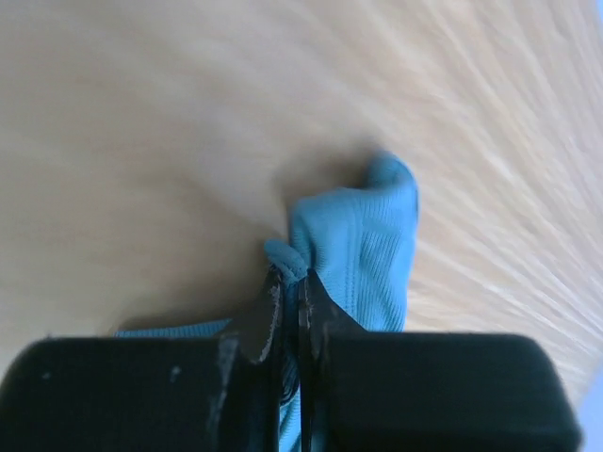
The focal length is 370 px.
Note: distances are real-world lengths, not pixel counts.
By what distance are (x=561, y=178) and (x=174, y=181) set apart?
0.267 metres

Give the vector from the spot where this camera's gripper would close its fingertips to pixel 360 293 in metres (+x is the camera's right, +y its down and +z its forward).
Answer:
(0.029, 0.011, 0.015)

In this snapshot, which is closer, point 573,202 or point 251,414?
point 251,414

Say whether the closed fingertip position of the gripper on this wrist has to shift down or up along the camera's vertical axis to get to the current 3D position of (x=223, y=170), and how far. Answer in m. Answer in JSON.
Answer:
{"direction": "up", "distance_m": 0.038}

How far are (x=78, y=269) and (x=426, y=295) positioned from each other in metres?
0.179

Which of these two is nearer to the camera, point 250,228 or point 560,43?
point 250,228

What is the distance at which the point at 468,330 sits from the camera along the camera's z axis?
263mm

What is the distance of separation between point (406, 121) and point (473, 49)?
49 millimetres

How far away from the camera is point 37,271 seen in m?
0.105

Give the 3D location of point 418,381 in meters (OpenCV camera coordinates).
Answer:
(0.010, 0.013, 0.032)

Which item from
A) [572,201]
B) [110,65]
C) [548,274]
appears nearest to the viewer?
[110,65]

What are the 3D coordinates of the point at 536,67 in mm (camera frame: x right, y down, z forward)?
(128, -88, 200)

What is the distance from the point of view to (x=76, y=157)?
0.331 ft

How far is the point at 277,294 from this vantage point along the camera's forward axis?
108 millimetres

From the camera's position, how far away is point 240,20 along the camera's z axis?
0.111 meters

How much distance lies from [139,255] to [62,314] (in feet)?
0.093

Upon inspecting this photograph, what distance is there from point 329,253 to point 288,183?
0.106ft

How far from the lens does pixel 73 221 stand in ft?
0.347

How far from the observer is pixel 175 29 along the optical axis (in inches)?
4.05

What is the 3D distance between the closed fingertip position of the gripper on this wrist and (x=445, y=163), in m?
0.098

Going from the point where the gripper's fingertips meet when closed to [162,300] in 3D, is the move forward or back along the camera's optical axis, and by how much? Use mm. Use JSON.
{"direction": "back", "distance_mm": 20}

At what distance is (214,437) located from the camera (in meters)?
0.029

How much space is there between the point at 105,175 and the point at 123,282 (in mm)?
35

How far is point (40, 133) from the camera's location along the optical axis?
0.310 ft

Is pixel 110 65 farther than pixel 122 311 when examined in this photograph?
No

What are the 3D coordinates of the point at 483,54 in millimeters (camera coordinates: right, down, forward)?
(86, -82, 173)

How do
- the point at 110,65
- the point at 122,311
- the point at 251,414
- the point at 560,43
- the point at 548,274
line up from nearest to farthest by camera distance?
the point at 251,414, the point at 110,65, the point at 122,311, the point at 560,43, the point at 548,274
